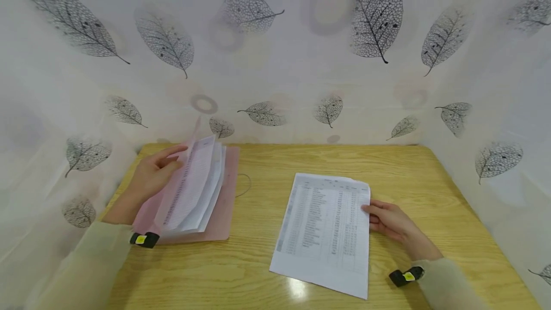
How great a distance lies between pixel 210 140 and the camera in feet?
1.941

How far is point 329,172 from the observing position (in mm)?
628

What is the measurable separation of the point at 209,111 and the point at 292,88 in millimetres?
247

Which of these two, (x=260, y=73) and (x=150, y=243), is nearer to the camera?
(x=150, y=243)

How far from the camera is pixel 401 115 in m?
0.604

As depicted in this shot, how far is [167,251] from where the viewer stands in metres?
0.472

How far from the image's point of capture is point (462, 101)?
56.9 cm

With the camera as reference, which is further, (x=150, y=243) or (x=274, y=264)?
(x=274, y=264)

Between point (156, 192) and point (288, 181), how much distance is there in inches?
13.68

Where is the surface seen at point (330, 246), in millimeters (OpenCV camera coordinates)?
(130, 240, 482)

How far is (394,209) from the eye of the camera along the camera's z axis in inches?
18.63

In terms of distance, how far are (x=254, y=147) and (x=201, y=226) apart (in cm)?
33.4

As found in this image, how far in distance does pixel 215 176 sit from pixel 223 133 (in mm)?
185

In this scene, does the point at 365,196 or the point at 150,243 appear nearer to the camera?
the point at 150,243

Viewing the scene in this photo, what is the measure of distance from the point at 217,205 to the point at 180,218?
120mm

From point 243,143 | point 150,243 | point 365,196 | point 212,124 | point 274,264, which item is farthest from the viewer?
point 243,143

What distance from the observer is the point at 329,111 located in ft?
1.928

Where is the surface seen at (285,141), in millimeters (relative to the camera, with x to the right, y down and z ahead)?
(32, -52, 698)

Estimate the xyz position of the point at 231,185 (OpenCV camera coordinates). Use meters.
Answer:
(-0.122, 0.093, 0.560)

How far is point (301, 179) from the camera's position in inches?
23.58

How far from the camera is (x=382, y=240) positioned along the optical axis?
1.633 ft

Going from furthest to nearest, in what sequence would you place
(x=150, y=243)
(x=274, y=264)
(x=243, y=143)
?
1. (x=243, y=143)
2. (x=274, y=264)
3. (x=150, y=243)

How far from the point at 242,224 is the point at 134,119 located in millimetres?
468
